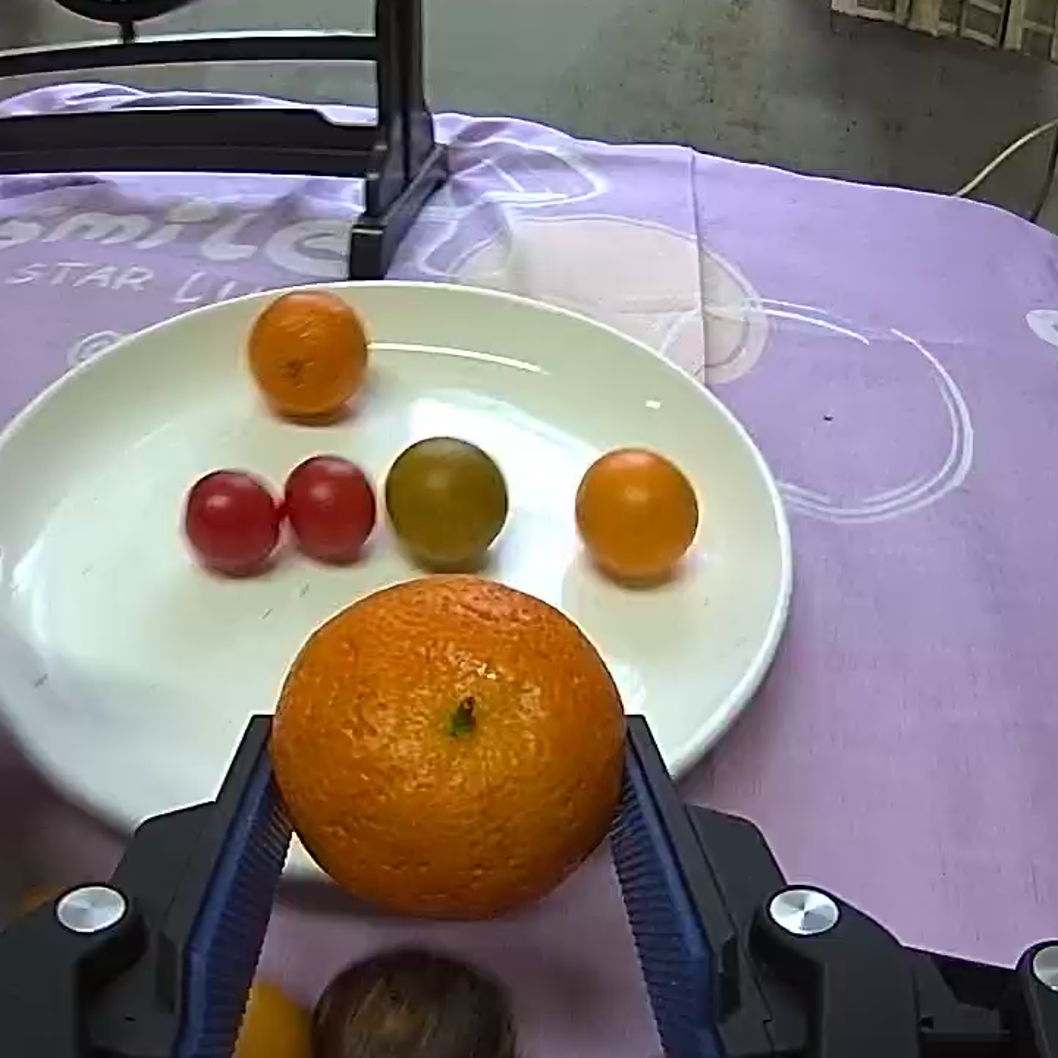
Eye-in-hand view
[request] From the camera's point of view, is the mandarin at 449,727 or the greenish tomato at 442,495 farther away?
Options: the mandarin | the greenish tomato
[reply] the greenish tomato
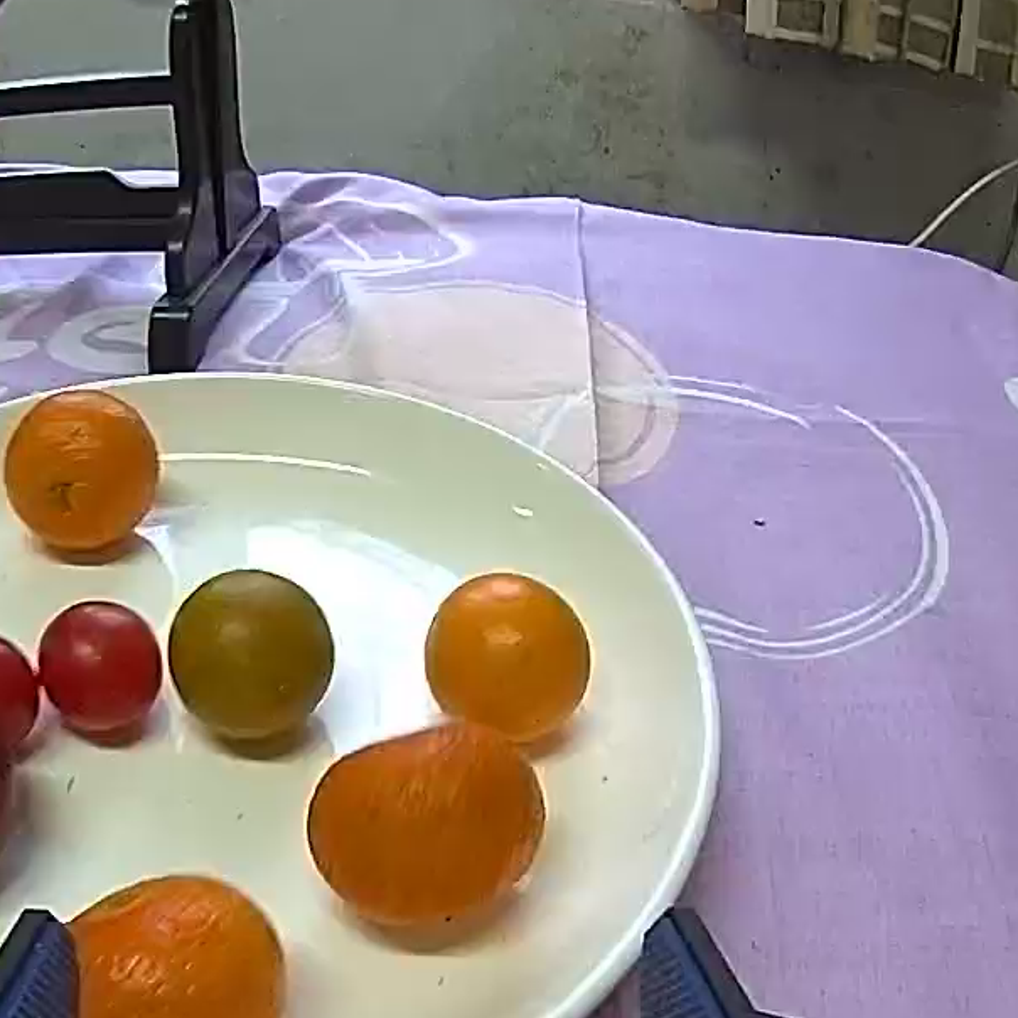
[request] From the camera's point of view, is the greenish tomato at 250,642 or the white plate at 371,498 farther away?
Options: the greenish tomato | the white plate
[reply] the white plate
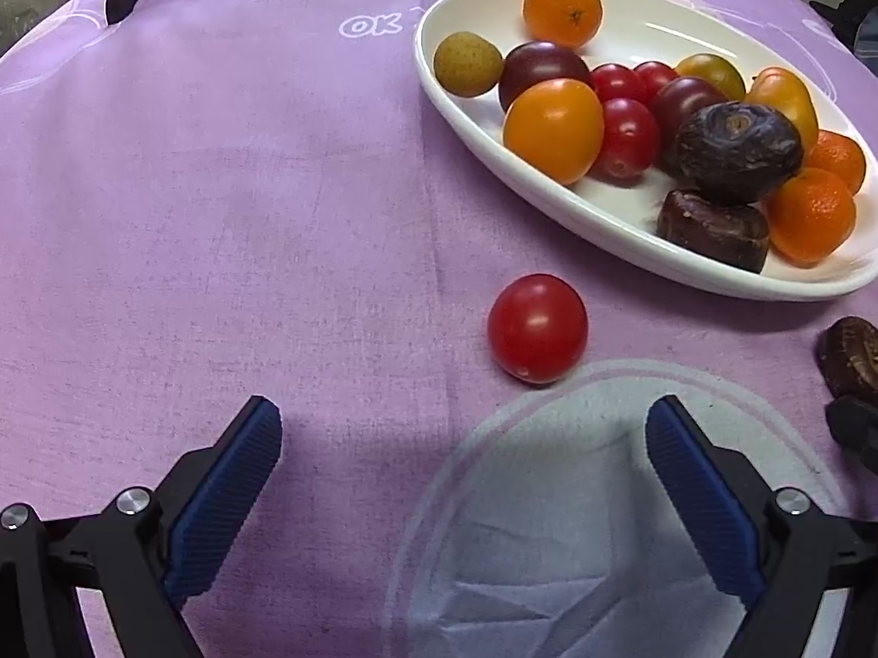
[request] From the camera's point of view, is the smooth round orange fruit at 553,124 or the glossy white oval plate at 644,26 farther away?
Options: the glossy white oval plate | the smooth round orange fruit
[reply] the glossy white oval plate
